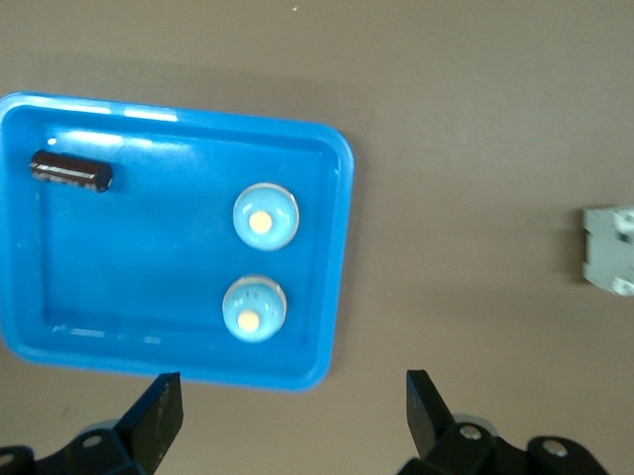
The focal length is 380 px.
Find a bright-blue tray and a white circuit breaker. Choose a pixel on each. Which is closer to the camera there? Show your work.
Bright-blue tray: at (117, 276), depth ≈ 40.0 cm
White circuit breaker: at (608, 267), depth ≈ 35.1 cm
Compare the depths: 35.1 < 40.0
Closer: white circuit breaker
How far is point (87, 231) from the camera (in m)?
0.391
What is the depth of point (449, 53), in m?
0.355
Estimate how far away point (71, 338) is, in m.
0.406
